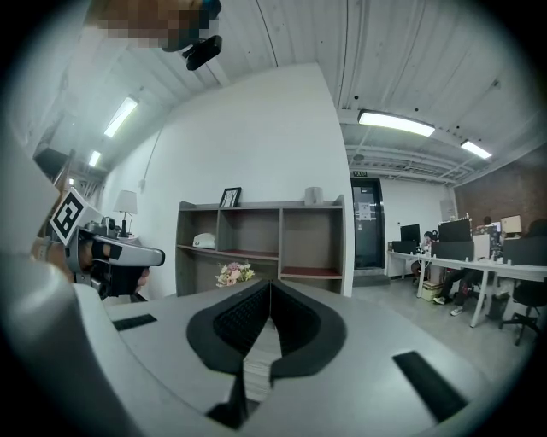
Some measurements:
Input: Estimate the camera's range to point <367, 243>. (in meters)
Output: 2.760 meters.
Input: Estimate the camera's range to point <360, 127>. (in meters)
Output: 1.590 meters.
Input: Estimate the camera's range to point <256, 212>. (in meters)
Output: 0.666 meters.
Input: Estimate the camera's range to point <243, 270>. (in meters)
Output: 0.498 meters.
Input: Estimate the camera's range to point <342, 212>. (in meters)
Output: 0.486 meters.
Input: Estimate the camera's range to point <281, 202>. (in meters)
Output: 0.679 meters.
